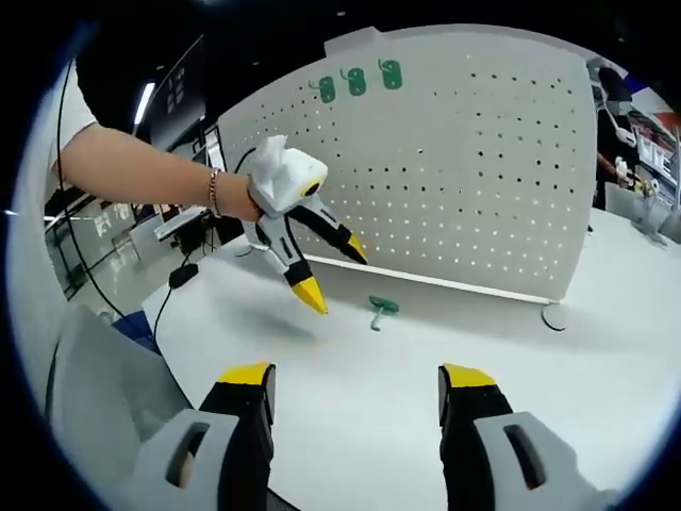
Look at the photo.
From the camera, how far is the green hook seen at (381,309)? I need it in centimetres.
It's roughly 31.3cm from the lens.
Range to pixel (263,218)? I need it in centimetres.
About 23.8cm from the camera.
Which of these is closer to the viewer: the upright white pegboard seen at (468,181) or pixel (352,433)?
Pixel (352,433) is the nearer one.
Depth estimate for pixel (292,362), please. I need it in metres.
0.252m, roughly.
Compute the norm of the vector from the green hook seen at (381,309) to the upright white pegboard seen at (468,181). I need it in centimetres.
About 21.1cm, straight-line.
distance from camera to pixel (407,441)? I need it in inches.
Pixel (407,441) sits about 6.0in away.
